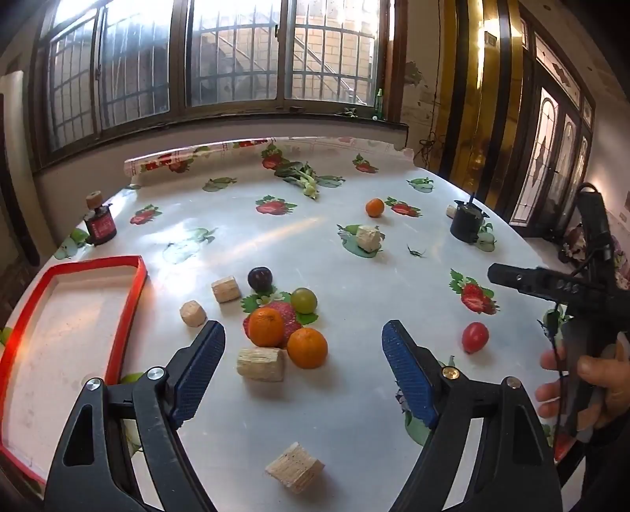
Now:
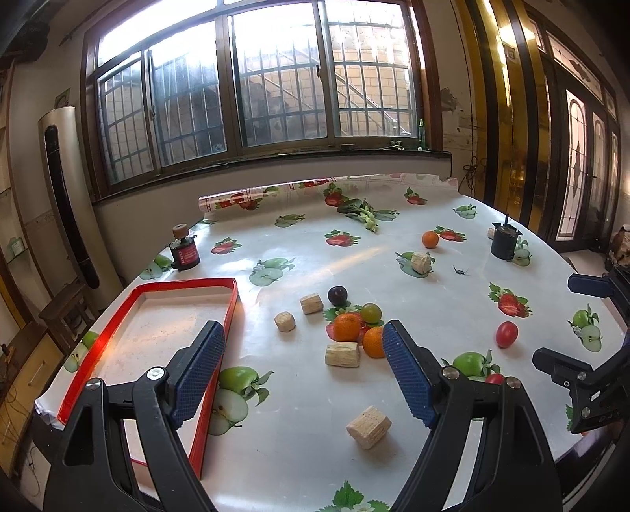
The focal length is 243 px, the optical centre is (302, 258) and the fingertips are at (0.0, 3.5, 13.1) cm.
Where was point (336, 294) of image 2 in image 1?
[257, 277]
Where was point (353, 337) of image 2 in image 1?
[275, 340]
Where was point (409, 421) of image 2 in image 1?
[351, 456]
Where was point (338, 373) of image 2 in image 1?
[257, 388]
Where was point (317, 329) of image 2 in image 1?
[232, 325]
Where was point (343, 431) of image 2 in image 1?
[261, 472]
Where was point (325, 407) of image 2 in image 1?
[240, 433]
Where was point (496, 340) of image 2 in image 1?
[462, 344]
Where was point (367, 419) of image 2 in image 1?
[290, 463]
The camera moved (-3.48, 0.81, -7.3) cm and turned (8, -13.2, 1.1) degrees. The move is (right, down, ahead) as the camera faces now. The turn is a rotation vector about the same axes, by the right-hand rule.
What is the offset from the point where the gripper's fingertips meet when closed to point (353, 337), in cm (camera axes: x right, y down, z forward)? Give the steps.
Same point in image 1: (275, 340)
Lens distortion: small
Corrected for the turn = (275, 340) rotated by (-8, 13.2, -1.1) degrees = (333, 380)
Shift in y = 380 − 337 = 43 px
Pixels from centre = 380 − 258 = 122 px
Depth = (focal length × move down − pixels from centre × move ahead) / shift = (243 × 0.81 − 122 × (-7.3)) / 43 = (196.83 − (-890.6)) / 43 = 1087.43 / 43 = 25.3 cm
Right of the camera ≈ 5.6 cm
Down from the camera ≈ 8.7 cm
Offset = (right, down, depth) − fingertips = (5.6, 8.7, 25.3) − (0.0, 3.5, 13.1) = (5.6, 5.2, 12.2) cm
Between the fingers? no
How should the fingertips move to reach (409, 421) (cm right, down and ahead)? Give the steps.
Same point in image 1: (351, 456)
Lens distortion: too large to triangulate
Estimated depth ≈ 17.4 cm
Right of the camera ≈ 10.0 cm
Down from the camera ≈ 15.3 cm
Offset = (right, down, depth) − fingertips = (10.0, 15.3, 17.4) − (0.0, 3.5, 13.1) = (10.0, 11.8, 4.3) cm
Between the fingers? no
